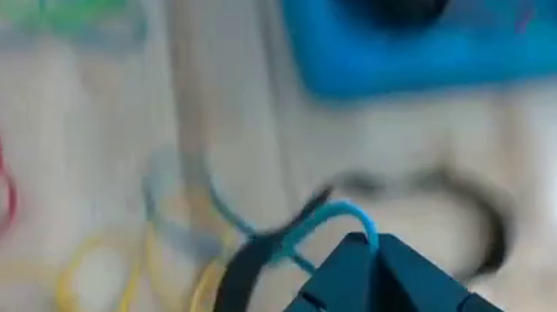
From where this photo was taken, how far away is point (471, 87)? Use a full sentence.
Seen from the camera, point (471, 87) lies at a depth of 23.2 centimeters.
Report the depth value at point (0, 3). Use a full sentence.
The depth of point (0, 3) is 21.6 centimeters.
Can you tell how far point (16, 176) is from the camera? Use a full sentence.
The distance between the lens and point (16, 176) is 19.7 centimeters.
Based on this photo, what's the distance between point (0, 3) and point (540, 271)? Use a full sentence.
The distance of point (0, 3) from point (540, 271) is about 27.7 centimeters.
